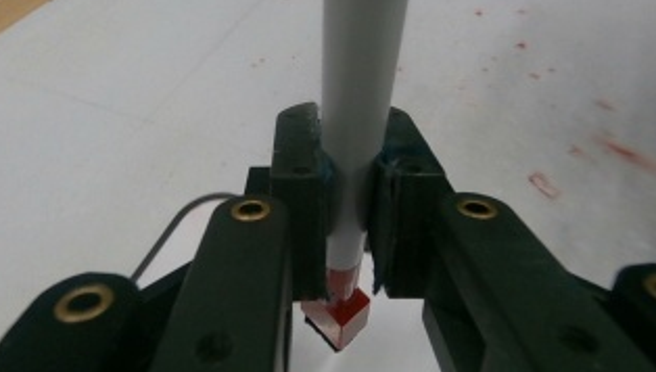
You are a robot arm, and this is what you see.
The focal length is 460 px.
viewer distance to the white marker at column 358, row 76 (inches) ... 2.9
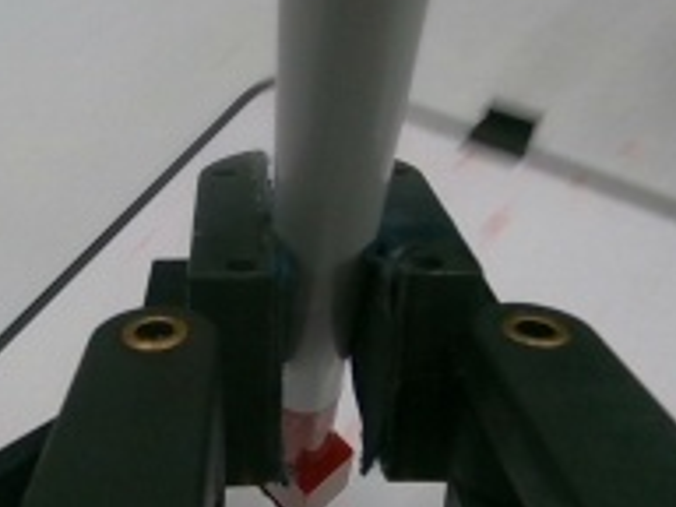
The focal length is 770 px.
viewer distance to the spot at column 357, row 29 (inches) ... 2.6
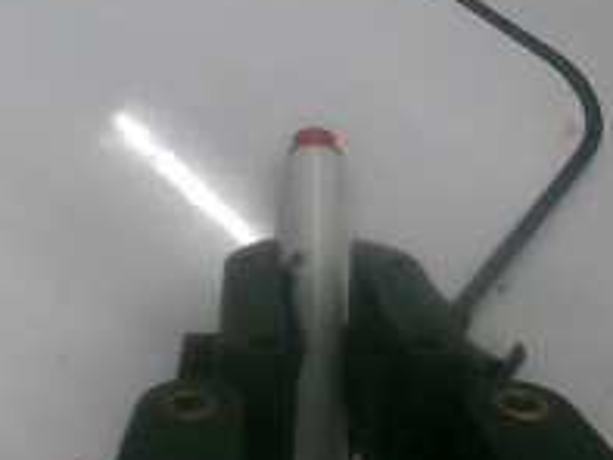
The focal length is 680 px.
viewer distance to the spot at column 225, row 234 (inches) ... 4.8
